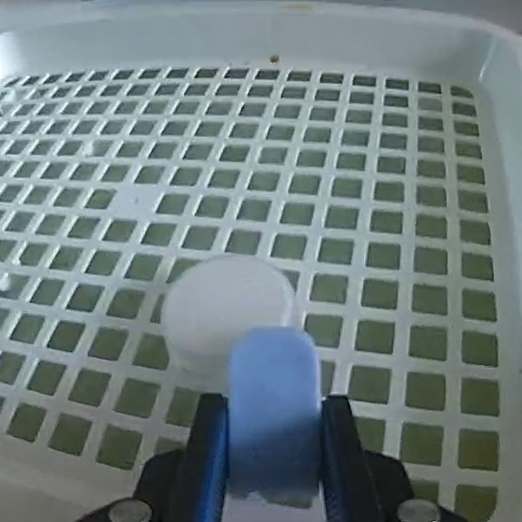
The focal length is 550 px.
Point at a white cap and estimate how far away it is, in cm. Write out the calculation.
Location: (229, 296)
Endpoints: (173, 362), (275, 267)
Apparent span = sqrt((275 - 173)**2 + (362 - 267)**2) = 139 px
Physical span ~ 4.0 cm
Depth = focal length * physical span / apparent span = 550 * 4.0 / 139 = 15.8 cm
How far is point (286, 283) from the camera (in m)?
0.15
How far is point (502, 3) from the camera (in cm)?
34.4
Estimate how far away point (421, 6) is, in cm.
33.7
